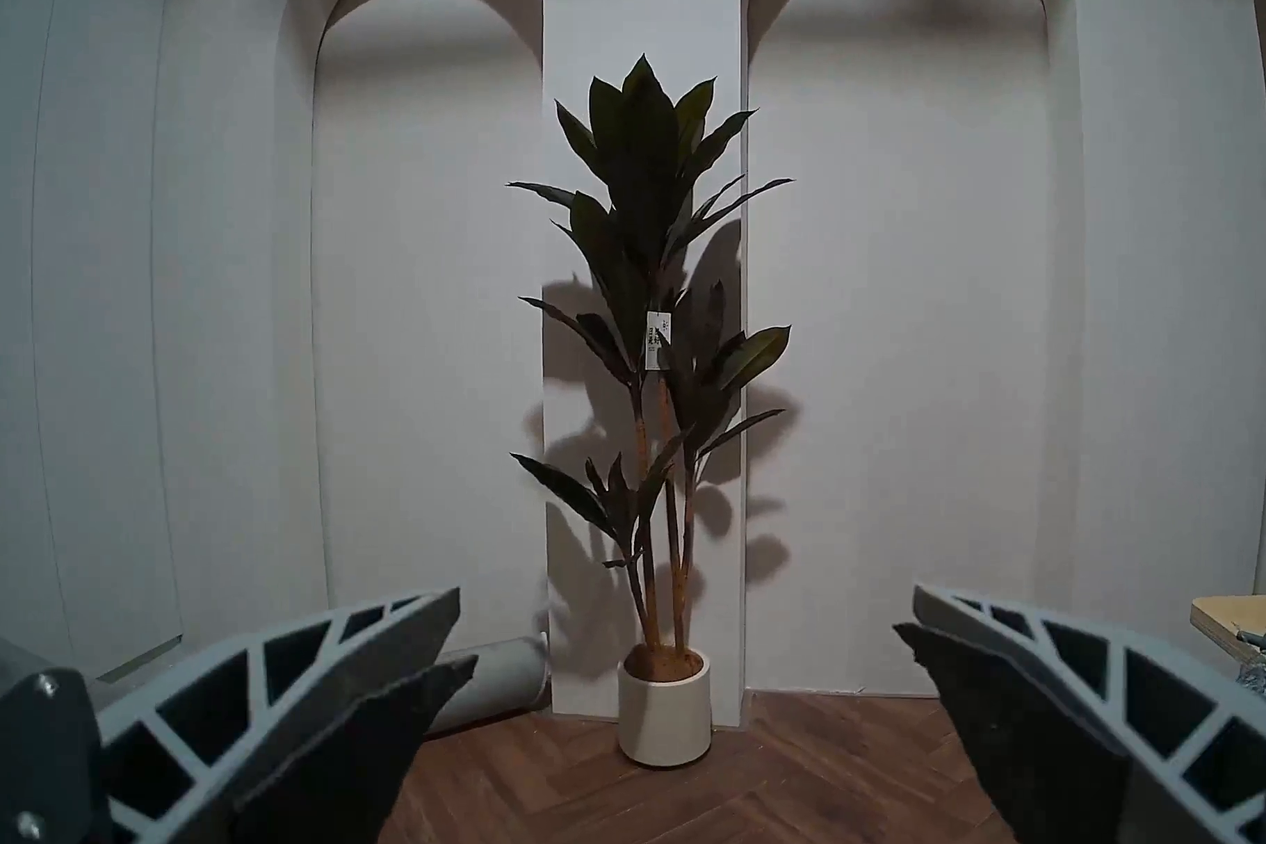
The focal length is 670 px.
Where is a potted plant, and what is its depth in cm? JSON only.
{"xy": [646, 144], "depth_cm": 129.2}
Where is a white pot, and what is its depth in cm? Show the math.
Position in the image: (665, 719)
Edges: (619, 713), (710, 711)
Apparent size = √((710 - 619)² + (713 - 711)²) = 91 px
Physical size ≈ 21.1 cm
Depth = focal length × physical size / apparent size = 670 × 21.1 / 91 = 155.4 cm
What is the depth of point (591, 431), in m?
1.671
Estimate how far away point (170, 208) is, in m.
1.751
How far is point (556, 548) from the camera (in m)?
1.700
